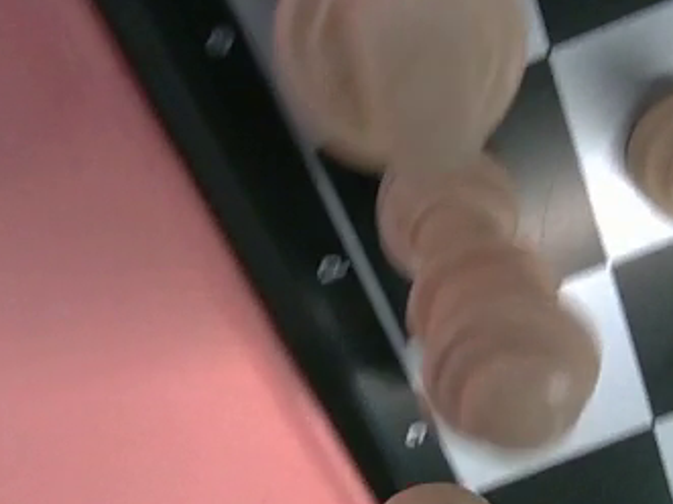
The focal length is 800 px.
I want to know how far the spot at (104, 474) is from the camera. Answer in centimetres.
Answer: 13.9 cm
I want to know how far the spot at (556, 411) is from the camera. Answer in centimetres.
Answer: 6.2 cm
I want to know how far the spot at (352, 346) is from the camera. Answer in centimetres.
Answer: 11.5 cm
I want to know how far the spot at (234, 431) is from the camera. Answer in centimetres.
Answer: 13.6 cm
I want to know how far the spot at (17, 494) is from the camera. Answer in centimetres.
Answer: 14.1 cm
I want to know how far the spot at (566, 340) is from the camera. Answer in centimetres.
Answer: 6.3 cm
